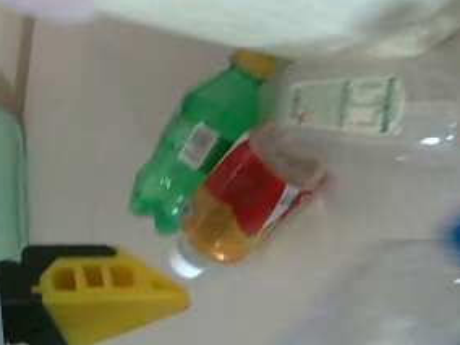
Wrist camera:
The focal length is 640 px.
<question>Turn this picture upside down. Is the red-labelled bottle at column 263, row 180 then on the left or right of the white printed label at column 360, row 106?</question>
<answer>right</answer>
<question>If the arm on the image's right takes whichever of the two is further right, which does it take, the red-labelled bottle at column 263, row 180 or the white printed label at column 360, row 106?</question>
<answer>the white printed label</answer>
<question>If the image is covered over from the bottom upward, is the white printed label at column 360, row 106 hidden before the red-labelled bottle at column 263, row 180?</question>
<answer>no</answer>
